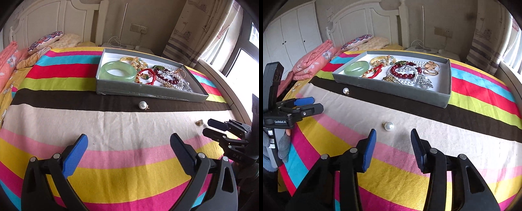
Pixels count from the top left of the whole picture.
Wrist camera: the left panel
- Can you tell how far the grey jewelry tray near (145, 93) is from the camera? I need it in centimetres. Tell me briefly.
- The grey jewelry tray near (145, 93) is at a depth of 18.0 cm.
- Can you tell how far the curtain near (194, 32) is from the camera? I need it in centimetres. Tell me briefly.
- The curtain near (194, 32) is at a depth of 49.8 cm.
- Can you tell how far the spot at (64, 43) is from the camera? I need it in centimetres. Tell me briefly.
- The spot at (64, 43) is at a depth of 54.3 cm.
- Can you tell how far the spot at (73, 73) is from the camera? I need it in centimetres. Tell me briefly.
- The spot at (73, 73) is at a depth of 19.7 cm.
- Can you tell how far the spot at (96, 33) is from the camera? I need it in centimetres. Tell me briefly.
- The spot at (96, 33) is at a depth of 72.3 cm.
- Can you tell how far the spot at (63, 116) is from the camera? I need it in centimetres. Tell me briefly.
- The spot at (63, 116) is at a depth of 12.7 cm.
